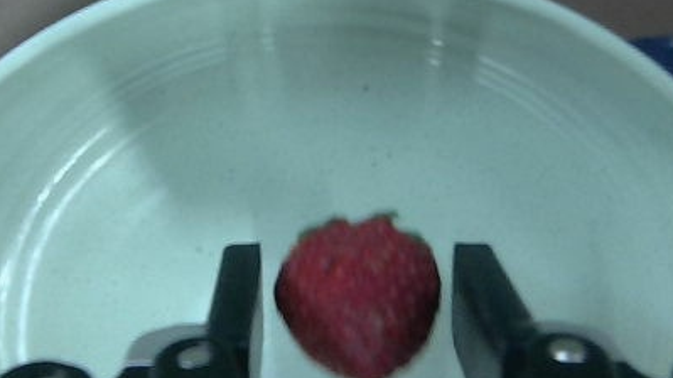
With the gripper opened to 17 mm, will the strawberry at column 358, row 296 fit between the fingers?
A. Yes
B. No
B. No

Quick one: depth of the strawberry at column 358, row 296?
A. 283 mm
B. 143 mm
B. 143 mm

